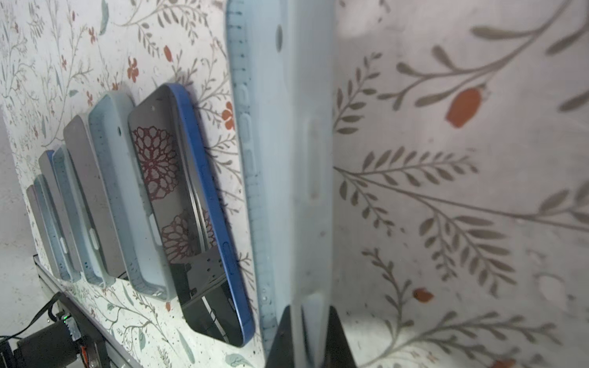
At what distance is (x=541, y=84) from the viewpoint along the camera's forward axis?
6.0 centimetres

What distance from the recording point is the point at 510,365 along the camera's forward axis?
7.9 cm

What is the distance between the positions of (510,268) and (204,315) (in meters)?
0.17

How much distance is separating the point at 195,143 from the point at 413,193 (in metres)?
0.11

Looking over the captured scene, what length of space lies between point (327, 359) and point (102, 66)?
25.4 centimetres

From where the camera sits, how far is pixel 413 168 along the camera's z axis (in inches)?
3.32

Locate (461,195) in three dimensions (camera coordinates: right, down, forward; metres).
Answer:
(0.051, 0.003, 0.077)

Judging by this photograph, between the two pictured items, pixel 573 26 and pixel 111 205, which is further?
pixel 111 205

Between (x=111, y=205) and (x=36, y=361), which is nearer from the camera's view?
(x=111, y=205)

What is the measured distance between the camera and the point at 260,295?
0.14m

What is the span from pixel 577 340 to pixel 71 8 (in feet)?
1.18

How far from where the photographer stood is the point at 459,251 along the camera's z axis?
0.08 meters

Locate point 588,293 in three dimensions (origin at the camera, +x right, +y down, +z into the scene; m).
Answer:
(0.076, 0.026, 0.064)

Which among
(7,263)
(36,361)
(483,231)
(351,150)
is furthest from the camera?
(7,263)

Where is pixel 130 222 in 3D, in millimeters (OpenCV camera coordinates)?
(-141, 31, 240)

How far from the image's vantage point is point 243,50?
0.11 metres

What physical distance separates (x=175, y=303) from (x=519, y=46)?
250mm

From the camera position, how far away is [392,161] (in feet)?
0.29

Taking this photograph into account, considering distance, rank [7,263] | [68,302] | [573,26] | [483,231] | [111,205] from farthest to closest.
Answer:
[7,263]
[68,302]
[111,205]
[483,231]
[573,26]

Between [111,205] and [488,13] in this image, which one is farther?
[111,205]

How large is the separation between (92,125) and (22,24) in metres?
0.23

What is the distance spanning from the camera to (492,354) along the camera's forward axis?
8.1cm

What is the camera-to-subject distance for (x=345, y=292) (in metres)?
0.11
